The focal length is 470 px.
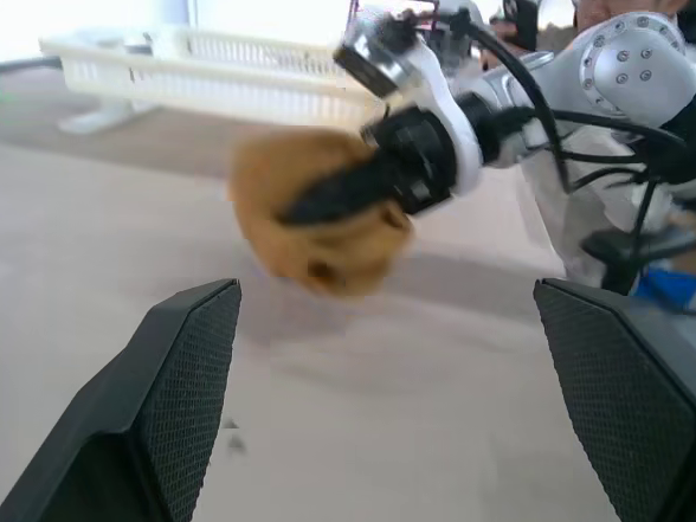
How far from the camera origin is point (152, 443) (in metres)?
0.06

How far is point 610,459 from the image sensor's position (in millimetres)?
74

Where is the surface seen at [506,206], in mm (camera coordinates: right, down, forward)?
(155, -53, 456)

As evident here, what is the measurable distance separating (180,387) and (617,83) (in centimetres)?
27.7

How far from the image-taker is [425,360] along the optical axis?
0.25 metres

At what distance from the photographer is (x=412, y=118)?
9.99 inches

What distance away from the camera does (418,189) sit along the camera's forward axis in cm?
26.1

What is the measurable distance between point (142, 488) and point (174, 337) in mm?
21

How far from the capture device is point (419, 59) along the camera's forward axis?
25.1 centimetres

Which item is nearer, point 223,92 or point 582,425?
point 582,425

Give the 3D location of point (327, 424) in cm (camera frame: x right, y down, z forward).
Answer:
(-0.9, 7.4, 20.9)

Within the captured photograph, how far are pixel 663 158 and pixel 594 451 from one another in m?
0.25

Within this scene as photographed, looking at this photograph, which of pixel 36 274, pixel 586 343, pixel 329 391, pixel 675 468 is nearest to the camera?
pixel 675 468

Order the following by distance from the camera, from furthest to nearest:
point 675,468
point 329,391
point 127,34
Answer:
point 127,34, point 329,391, point 675,468

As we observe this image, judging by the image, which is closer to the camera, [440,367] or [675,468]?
[675,468]

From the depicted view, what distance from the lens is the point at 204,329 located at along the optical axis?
81 mm

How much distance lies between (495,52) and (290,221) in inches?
5.75

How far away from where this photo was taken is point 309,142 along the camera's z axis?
259 mm

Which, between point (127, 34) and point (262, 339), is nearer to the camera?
point (262, 339)

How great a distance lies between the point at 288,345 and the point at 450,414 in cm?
9.2

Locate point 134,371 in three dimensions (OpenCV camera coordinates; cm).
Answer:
(-3.0, 1.6, 6.6)

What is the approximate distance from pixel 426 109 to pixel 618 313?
201 mm

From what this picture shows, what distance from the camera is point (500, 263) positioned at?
1.172ft
